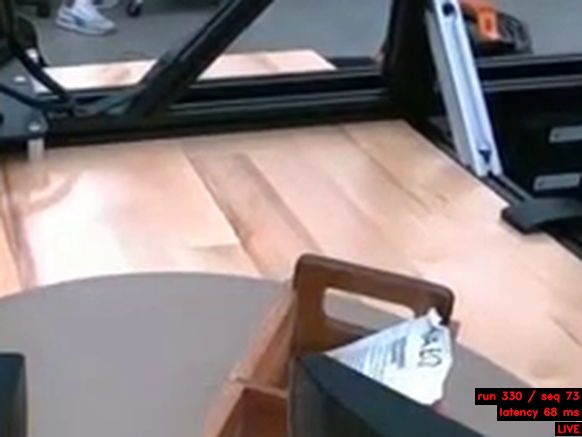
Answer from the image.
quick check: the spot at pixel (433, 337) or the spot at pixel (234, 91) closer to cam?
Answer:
spot at pixel (433, 337)
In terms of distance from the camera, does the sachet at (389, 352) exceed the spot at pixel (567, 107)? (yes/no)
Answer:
no
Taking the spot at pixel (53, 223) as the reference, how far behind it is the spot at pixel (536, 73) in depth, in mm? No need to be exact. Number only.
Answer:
279
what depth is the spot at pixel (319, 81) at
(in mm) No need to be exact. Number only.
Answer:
752
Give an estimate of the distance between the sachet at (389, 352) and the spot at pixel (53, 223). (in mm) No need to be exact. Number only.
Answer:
273
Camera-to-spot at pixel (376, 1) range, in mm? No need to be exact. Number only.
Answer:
3693
